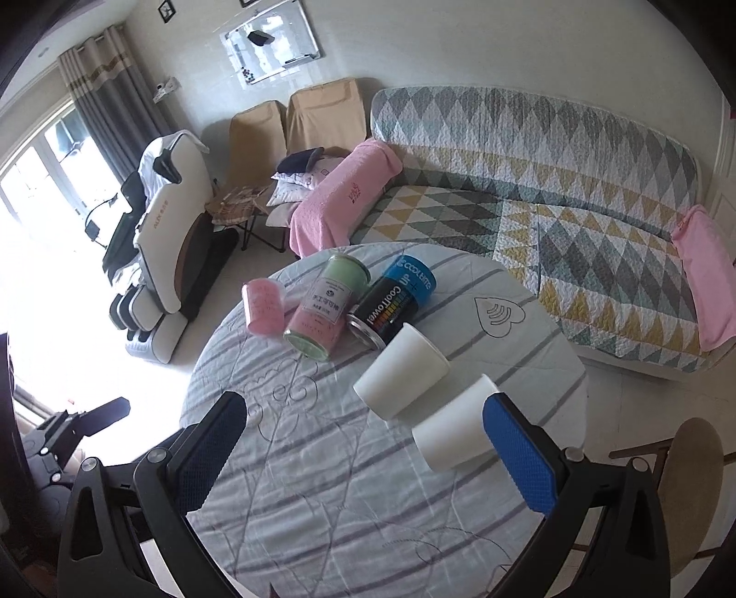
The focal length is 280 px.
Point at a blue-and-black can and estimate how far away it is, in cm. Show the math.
Pixel: (405, 287)
Opposite edges: (373, 284), (410, 318)
Apparent size = sqrt((410 - 373)^2 + (318 - 284)^2) = 50 px
Real size ≈ 6.1 cm
Distance from the camera = focal length * real size / apparent size = 280 * 6.1 / 50 = 34.2 cm
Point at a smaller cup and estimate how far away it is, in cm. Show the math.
Pixel: (410, 366)
Opposite edges: (371, 408), (431, 342)
Apparent size = sqrt((431 - 371)^2 + (408 - 342)^2) = 89 px
Real size ≈ 8.9 cm
Distance from the camera = focal length * real size / apparent size = 280 * 8.9 / 89 = 28.0 cm
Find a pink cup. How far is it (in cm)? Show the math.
Pixel: (261, 293)
Opposite edges: (263, 278), (263, 335)
Apparent size = 335 - 278 = 57 px
Real size ≈ 8.3 cm
Distance from the camera = focal length * real size / apparent size = 280 * 8.3 / 57 = 40.8 cm
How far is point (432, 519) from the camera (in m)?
0.227
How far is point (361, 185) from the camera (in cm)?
102.7
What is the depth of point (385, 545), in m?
0.219
